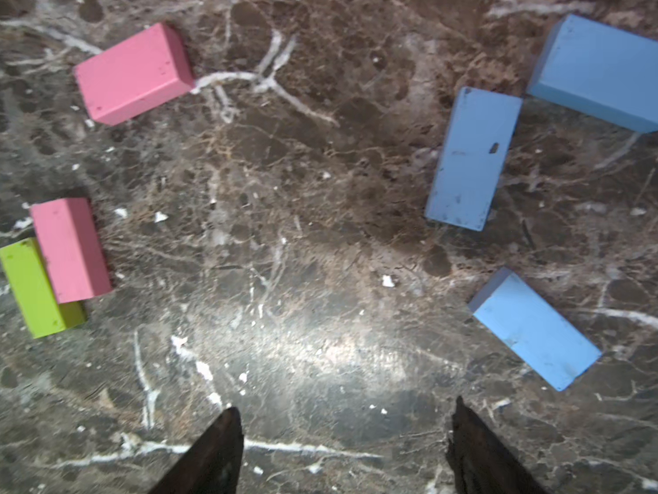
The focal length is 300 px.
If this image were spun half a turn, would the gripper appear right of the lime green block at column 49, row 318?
No
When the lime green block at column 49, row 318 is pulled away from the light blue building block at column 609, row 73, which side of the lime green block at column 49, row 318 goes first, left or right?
Left
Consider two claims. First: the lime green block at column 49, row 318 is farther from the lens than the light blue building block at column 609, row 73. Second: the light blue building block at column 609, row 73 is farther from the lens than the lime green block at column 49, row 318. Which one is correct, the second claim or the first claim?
The first claim
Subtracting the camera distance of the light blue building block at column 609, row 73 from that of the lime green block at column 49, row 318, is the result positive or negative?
Positive
